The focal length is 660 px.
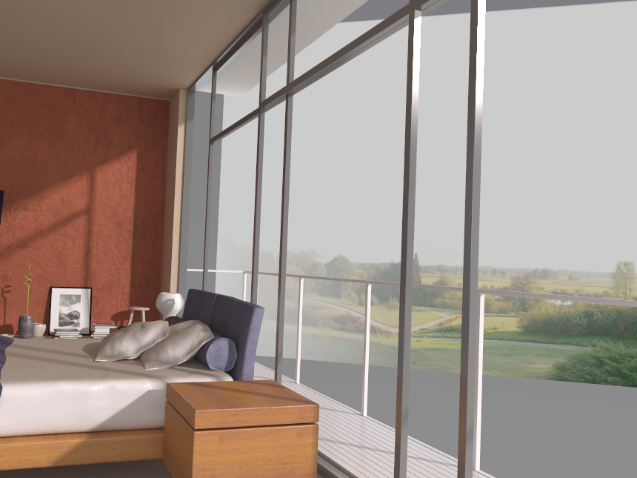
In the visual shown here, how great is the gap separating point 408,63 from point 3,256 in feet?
19.2

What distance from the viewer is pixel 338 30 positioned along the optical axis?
24.8m

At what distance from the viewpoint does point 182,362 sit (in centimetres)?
376

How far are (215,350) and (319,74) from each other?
1.80 metres

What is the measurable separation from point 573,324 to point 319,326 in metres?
8.76

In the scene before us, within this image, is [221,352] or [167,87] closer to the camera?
[221,352]

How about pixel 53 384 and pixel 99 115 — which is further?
pixel 99 115

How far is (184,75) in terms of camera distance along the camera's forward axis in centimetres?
698

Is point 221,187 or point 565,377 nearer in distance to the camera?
point 565,377

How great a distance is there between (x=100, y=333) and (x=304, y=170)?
18.2 metres

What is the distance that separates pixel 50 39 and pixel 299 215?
19.0m

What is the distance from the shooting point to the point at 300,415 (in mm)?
2881

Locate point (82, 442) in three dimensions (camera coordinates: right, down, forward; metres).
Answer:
(-1.13, 0.98, 3.13)

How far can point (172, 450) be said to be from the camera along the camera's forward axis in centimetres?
306

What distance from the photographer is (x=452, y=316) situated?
2314cm

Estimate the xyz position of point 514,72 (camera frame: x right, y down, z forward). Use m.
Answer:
(6.79, -5.78, 22.98)

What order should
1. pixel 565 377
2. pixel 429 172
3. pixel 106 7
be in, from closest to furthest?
pixel 106 7 → pixel 565 377 → pixel 429 172

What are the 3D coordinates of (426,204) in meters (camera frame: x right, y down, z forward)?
(3.85, -1.24, 23.59)

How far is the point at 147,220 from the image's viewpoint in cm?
792

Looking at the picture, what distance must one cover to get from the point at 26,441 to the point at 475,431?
234 cm

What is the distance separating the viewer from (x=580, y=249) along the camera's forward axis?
22.1 meters

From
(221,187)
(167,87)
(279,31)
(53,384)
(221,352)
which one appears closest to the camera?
(53,384)

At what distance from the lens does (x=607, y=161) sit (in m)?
22.0
